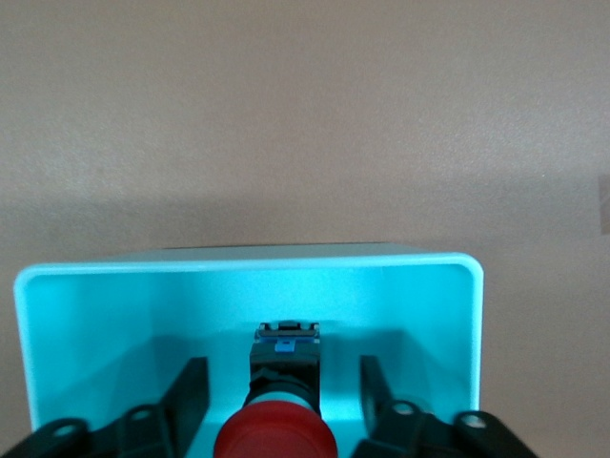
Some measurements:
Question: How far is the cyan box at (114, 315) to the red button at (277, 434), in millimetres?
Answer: About 91mm apart.

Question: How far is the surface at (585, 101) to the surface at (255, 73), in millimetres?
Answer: About 155mm apart.

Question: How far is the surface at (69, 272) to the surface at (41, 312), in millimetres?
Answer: About 17mm apart.

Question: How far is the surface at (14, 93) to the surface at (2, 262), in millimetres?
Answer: About 82mm apart.

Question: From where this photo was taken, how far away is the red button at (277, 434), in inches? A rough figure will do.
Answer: Somewhere near 4in.

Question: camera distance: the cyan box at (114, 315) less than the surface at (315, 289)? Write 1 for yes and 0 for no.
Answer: 1

